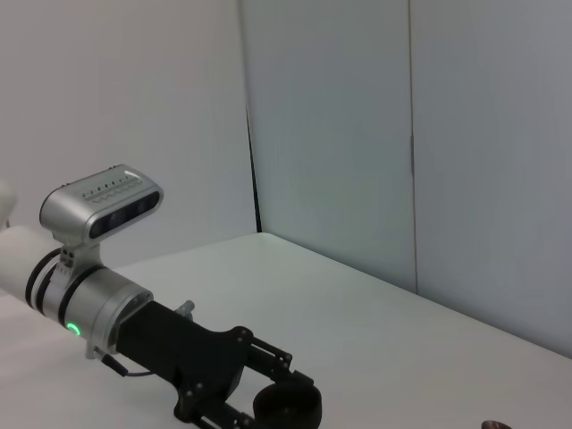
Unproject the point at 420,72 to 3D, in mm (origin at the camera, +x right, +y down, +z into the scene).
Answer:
(146, -162, 617)

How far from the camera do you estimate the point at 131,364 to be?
0.580 metres

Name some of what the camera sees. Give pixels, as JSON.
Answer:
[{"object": "teacup", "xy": [288, 408]}]

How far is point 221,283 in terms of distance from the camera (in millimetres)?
790

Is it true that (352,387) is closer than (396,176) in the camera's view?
Yes

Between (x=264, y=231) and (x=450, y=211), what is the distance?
46.6cm

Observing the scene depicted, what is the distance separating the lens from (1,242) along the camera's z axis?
449mm

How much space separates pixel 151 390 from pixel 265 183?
51.3cm

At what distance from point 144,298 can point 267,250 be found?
0.488 metres

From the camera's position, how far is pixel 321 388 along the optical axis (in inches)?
20.21

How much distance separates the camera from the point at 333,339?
604mm

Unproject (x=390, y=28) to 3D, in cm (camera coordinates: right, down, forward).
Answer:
(11.5, -22.1, 64.0)

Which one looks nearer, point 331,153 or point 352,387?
point 352,387

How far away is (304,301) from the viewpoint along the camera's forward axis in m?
0.706

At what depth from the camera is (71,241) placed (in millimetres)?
401

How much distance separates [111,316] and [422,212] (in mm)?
400

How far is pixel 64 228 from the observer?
396mm

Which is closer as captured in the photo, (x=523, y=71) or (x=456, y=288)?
(x=523, y=71)
